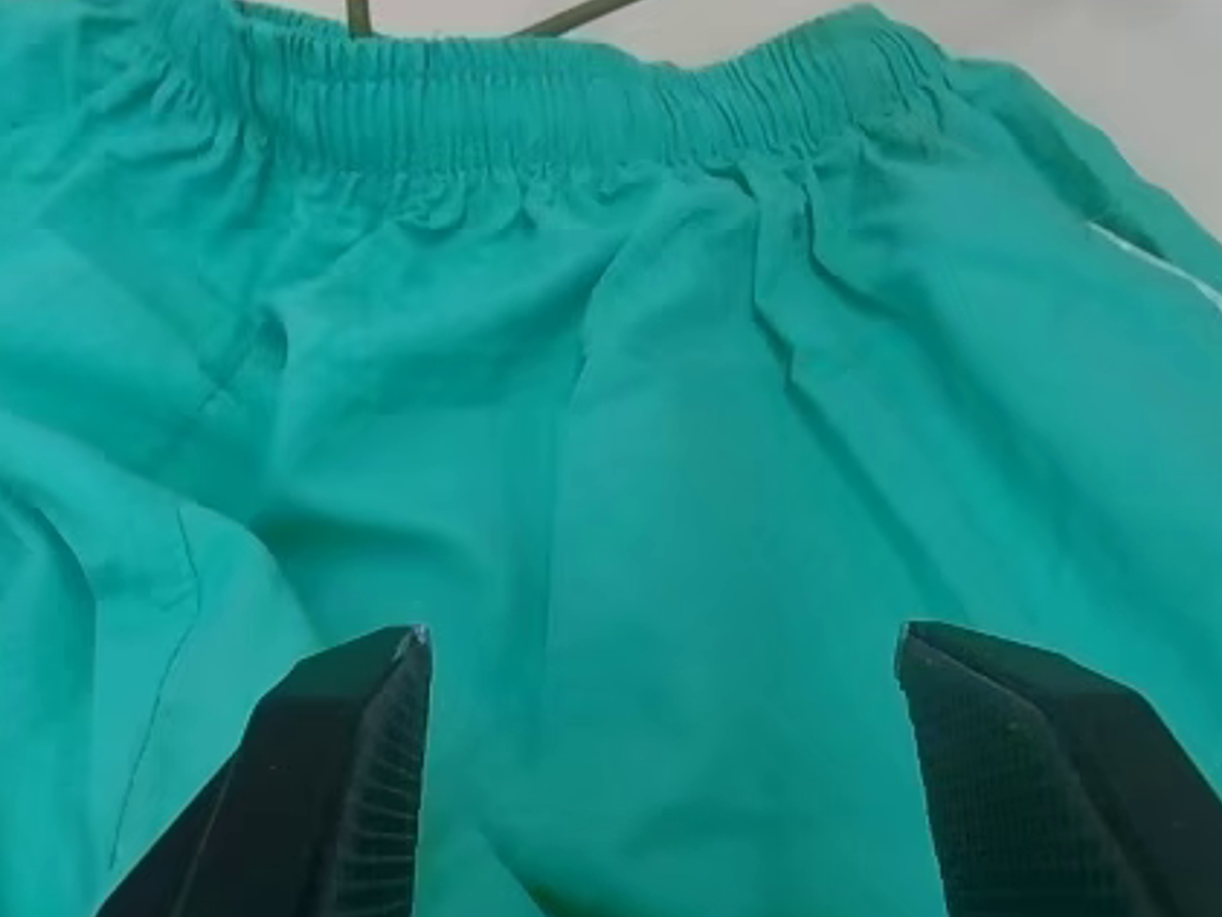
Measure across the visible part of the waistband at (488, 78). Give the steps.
Actual size ≈ 14.8 cm
Edges: (164, 48), (897, 118)
Size in the image = √((897 - 164)² + (118 - 48)²) = 736 px
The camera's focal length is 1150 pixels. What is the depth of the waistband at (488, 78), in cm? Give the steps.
Depth = focal length · actual size / size in the image = 1150 · 14.8 / 736 = 23.1 cm
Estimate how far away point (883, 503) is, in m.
0.189
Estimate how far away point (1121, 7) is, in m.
0.288
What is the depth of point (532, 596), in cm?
18.2
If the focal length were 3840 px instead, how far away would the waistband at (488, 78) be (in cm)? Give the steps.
Depth = focal length · actual size / size in the image = 3840 · 14.8 / 736 = 77.2 cm
